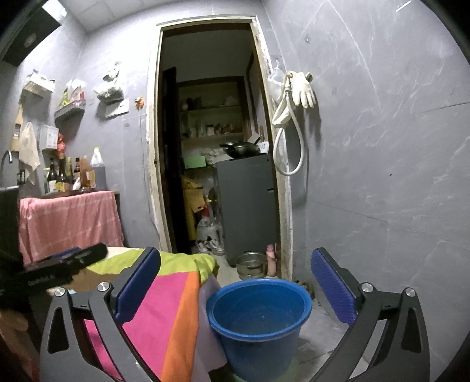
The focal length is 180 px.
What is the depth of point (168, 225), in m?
1.002
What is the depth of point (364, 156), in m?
0.470
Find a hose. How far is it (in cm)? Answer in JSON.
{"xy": [288, 94], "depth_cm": 76.2}
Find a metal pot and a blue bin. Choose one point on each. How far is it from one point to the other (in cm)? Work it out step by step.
Metal pot: pixel (252, 264), depth ≈ 119.3 cm
Blue bin: pixel (257, 317), depth ≈ 50.7 cm
Difference across the image ≈ 8.5 cm
Depth difference = 119.3 - 50.7 = 68.6 cm
Total distance = √(difference across the image² + depth difference²) = √(8.5² + 68.6²) = 69.1 cm
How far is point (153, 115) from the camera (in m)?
0.894
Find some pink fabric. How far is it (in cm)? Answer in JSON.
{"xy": [97, 211], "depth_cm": 64.7}
